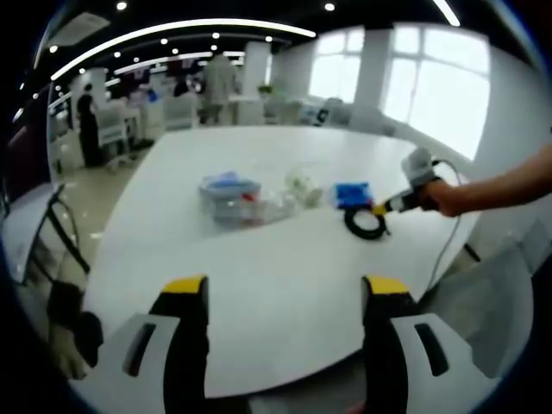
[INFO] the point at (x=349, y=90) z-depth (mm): 2889
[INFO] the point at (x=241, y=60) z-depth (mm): 4433
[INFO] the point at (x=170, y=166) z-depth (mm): 539
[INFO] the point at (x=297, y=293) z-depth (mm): 252
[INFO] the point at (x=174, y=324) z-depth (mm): 57
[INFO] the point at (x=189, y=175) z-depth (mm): 499
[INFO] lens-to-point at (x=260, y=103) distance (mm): 2658
